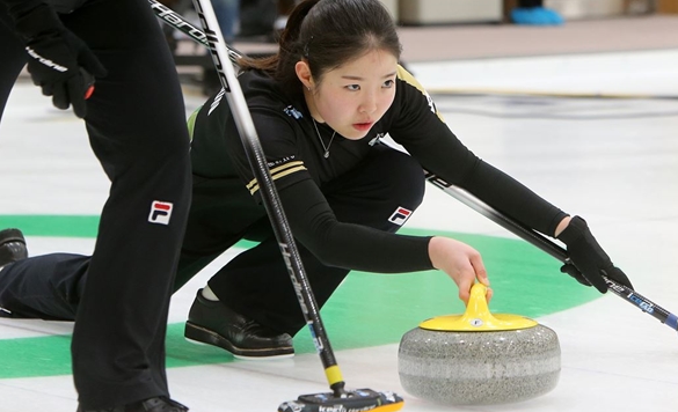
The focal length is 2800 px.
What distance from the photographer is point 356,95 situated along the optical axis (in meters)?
4.89

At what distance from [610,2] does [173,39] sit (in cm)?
1511

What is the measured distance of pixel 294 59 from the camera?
17.0ft

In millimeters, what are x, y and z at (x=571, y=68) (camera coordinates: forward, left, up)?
(19208, -1596, 941)

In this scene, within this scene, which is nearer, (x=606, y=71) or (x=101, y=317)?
(x=101, y=317)

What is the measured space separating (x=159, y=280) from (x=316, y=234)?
675 mm

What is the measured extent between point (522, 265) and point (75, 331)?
10.3ft

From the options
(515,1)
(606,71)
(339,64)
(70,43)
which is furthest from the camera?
(515,1)

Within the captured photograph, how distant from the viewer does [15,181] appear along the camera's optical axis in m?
10.4

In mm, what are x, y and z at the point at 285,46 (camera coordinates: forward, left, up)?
(5253, 100, 298)

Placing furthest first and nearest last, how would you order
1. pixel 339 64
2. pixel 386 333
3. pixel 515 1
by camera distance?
1. pixel 515 1
2. pixel 386 333
3. pixel 339 64

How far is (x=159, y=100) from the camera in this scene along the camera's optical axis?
13.5ft

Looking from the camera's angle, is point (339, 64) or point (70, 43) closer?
point (70, 43)

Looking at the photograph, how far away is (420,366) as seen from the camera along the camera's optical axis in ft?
15.1

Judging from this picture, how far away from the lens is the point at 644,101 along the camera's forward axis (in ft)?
51.6

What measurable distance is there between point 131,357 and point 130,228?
0.62ft

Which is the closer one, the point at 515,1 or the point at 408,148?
the point at 408,148

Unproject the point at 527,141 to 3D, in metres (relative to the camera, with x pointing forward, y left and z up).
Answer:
(12.33, -0.83, 0.28)

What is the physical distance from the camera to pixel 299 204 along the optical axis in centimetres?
484

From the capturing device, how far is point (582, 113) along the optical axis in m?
14.6

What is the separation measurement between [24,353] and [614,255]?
2293 mm

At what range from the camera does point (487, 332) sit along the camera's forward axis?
455cm

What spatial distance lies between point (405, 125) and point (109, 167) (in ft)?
4.40
